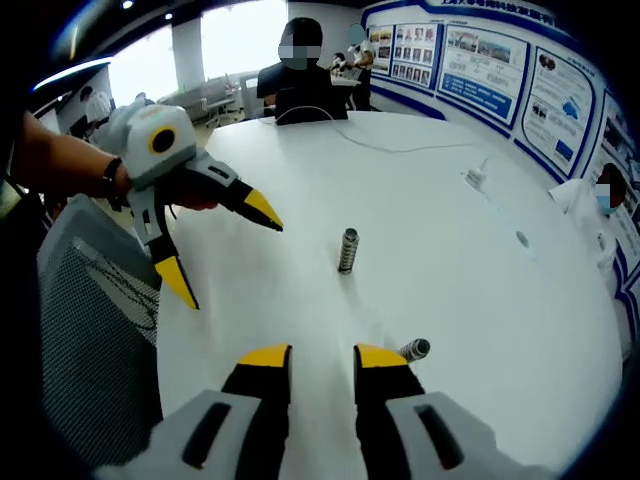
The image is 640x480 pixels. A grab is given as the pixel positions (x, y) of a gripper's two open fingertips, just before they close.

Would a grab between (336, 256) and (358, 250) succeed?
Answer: Yes

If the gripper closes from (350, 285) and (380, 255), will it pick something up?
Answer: No

